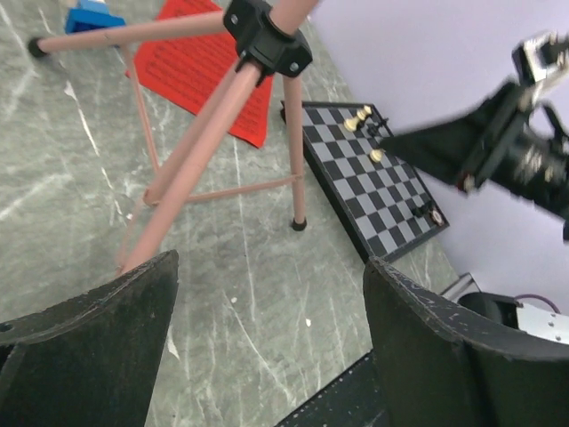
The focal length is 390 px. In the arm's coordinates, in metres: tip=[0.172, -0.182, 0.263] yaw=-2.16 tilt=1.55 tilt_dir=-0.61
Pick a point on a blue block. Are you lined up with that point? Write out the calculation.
Blue block: pixel (84, 20)
Where the gripper would land if it went straight down: (91, 385)
Gap right in the picture ≈ -0.134 m
Gap up in the picture ≈ 0.373 m
Picture right, in the arm's axes = (cos(yaw), sin(yaw)) = (cos(-2.16), sin(-2.16)) = (-0.556, -0.831)
Picture up, in the arm's axes = (-sin(yaw), cos(yaw)) = (0.831, -0.556)
Move = gap right × picture right + gap up × picture up = -0.134 × (-0.556, -0.831) + 0.373 × (0.831, -0.556) = (0.384, -0.096) m
Goal = tip + move = (0.172, -0.182) + (0.384, -0.096) = (0.556, -0.278) m
Distance to move = √(0.384² + (-0.096)²) = 0.396 m
Lined up (within 0.02 m)? 0.396 ≥ 0.02, so no
